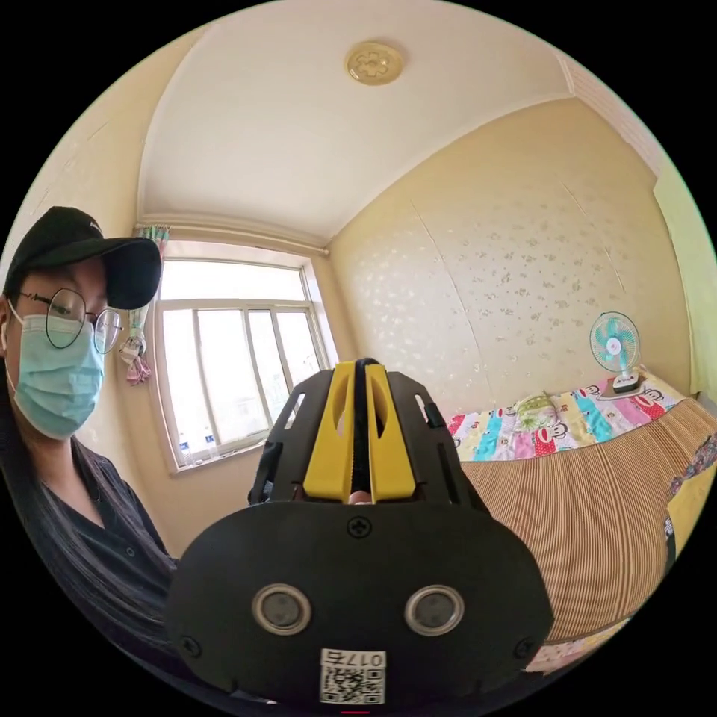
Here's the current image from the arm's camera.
For this image, determine the depth of point 444,525.
A) 2.6 centimetres
B) 4.4 centimetres
C) 7.4 centimetres
-> B) 4.4 centimetres
How far is point 334,520 from where the picture was taken?
A) 8.3 centimetres
B) 4.6 centimetres
C) 2.6 centimetres
D) 15.0 centimetres
-> B) 4.6 centimetres
Report the depth value at point 446,532.
A) 6.1 centimetres
B) 4.2 centimetres
C) 2.9 centimetres
-> B) 4.2 centimetres
How much distance separates the camera from point 343,522?
A) 4.6 centimetres
B) 8.1 centimetres
-> A) 4.6 centimetres
Measure the straight-line distance from point 427,551 to point 446,532. Measure in centimeters.
-> 0.7 centimetres
How far from the camera would you say point 385,550 is?
A) 4.0 centimetres
B) 2.5 centimetres
-> A) 4.0 centimetres
Find the real distance, not the image one, between point 334,520 and point 343,522. Measure in centimeters.
-> 0.3 centimetres
Tell me the distance from the viewpoint to point 427,551.
A) 15.5 centimetres
B) 3.8 centimetres
C) 7.7 centimetres
D) 31.2 centimetres
-> B) 3.8 centimetres
